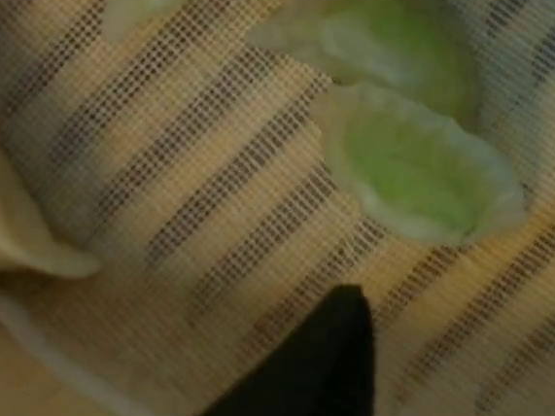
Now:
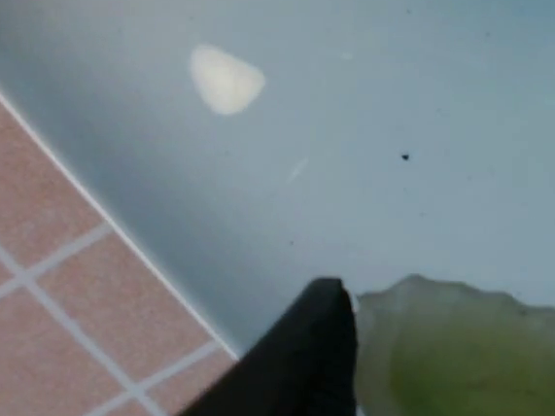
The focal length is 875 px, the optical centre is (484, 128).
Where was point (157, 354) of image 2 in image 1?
out of view
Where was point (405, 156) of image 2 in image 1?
out of view
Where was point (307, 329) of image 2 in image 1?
on the gripper
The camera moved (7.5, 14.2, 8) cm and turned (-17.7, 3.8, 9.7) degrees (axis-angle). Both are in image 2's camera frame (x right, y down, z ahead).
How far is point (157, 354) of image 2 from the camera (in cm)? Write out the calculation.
Same point in image 1: out of view, so can't triangulate
Estimated depth ≈ 21.2 cm
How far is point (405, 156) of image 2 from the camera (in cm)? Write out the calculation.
Same point in image 1: out of view, so can't triangulate
Estimated depth ≈ 19.9 cm
